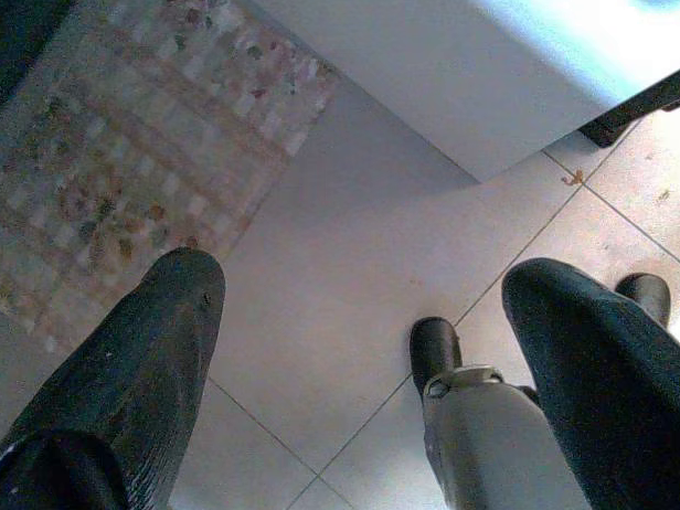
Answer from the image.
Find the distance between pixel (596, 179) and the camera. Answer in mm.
592 millimetres.

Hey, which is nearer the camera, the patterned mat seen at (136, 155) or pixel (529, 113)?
Pixel (529, 113).

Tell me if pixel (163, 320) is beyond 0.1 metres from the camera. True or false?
False.

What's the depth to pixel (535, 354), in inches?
4 inches.

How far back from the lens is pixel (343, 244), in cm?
64 centimetres.

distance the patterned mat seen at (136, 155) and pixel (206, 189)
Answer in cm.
13 centimetres.

